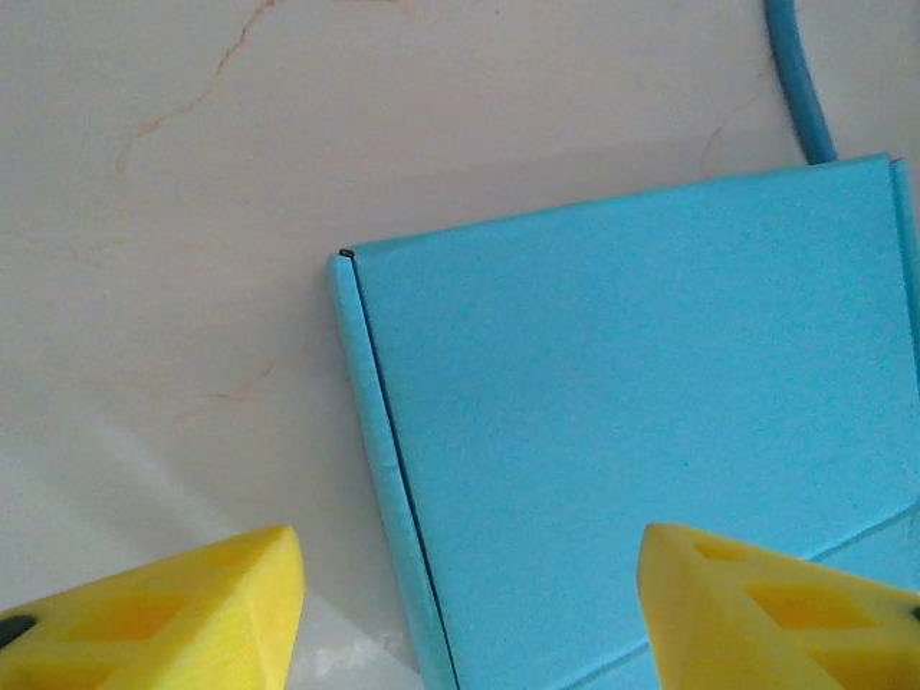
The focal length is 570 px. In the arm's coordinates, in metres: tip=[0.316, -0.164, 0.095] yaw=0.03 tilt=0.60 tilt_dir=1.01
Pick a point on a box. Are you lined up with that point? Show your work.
Box: at (633, 417)
Where the gripper would land, going straight down: (394, 489)
Offset right in the picture ≈ 0.068 m
Offset up in the picture ≈ 0.016 m
Picture right, in the arm's axes = (cos(yaw), sin(yaw)) = (cos(0.03), sin(0.03)) = (1.000, 0.030)
Picture up, in the arm's axes = (-sin(yaw), cos(yaw)) = (-0.030, 1.000)
Move = offset right × picture right + offset up × picture up = 0.068 × (1.000, 0.030) + 0.016 × (-0.030, 1.000) = (0.068, 0.018) m
Target = tip + move = (0.316, -0.164) + (0.068, 0.018) = (0.384, -0.146) m
Distance to move = √(0.068² + 0.018²) = 0.070 m
Lined up (within 0.02 m)? 0.070 ≥ 0.02, so no
